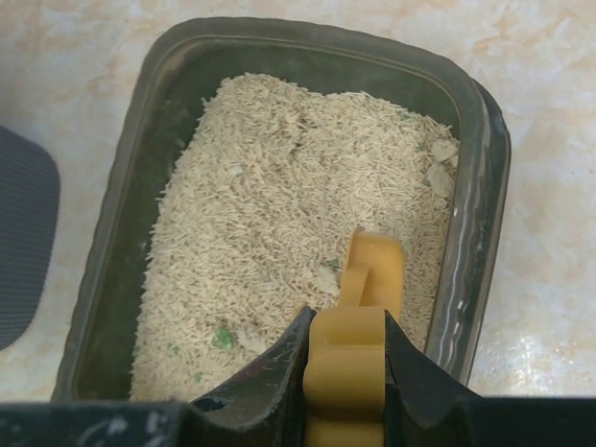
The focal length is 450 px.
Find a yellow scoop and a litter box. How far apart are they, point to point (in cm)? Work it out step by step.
Yellow scoop: pixel (343, 376), depth ≈ 9.6 cm
Litter box: pixel (316, 46), depth ≈ 26.2 cm
Offset across the image ≈ 14.9 cm
Depth offset = 26.2 - 9.6 = 16.6 cm
Straight-line distance = √(offset across the image² + depth offset²) = √(14.9² + 16.6²) = 22.3 cm
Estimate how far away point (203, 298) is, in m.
0.34
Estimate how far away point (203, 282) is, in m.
0.34
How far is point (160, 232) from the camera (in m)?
0.34
